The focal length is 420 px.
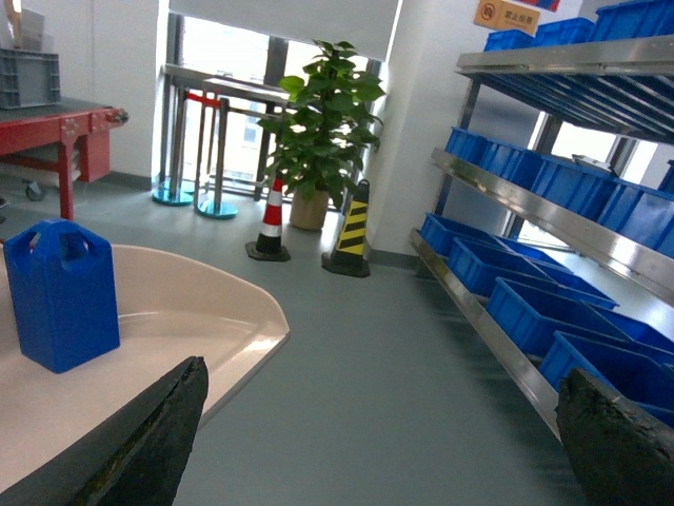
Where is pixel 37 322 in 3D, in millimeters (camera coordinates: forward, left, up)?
(265, 193, -38)

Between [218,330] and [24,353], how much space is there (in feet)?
0.41

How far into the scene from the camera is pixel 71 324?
0.27m

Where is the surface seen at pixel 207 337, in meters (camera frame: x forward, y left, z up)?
(0.326, 0.105, -0.059)

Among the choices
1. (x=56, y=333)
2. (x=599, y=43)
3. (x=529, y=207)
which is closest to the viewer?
(x=56, y=333)

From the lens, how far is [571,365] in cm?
142.1

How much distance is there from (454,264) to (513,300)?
1.881 feet

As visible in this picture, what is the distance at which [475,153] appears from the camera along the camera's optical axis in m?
2.26

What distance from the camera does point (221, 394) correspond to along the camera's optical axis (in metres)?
0.26

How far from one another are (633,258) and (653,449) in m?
1.37

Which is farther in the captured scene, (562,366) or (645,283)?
(562,366)

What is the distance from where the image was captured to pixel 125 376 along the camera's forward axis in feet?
0.91

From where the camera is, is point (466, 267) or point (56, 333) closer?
point (56, 333)

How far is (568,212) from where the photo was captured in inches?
58.65

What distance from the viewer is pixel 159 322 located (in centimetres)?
33.5

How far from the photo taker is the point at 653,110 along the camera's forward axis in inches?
68.18

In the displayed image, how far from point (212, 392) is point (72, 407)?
80 millimetres

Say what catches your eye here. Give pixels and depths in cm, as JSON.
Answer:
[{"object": "shelf", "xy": [548, 216], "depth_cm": 158.9}]
